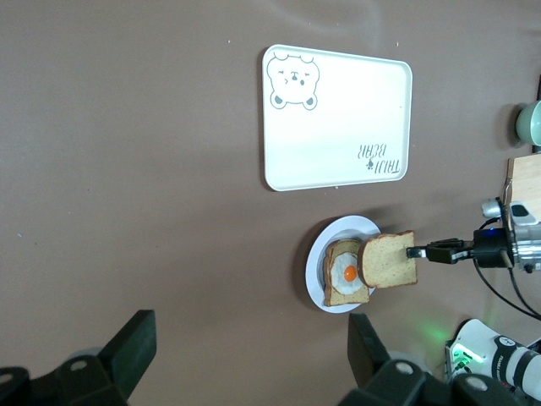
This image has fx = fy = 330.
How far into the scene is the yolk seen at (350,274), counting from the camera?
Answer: 27.7 in
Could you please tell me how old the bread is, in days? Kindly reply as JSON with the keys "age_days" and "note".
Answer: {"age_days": null, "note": "The age of the bread can't be told from a photo."}
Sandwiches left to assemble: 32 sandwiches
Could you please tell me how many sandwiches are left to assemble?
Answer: There are 32 sandwiches left to assemble.
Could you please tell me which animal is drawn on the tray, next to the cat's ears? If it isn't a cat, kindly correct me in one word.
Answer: Bear
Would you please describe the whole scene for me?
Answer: A robot arm on the right is holding a slice of bread at a round plate, where another slice lies with an egg on it. A white tray with a cartoon bear drawing rests on the plain brownish-grey surface above the plate. Dark gripper parts show along the bottom edge, and a green cup and a wooden item are partly visible at the right.
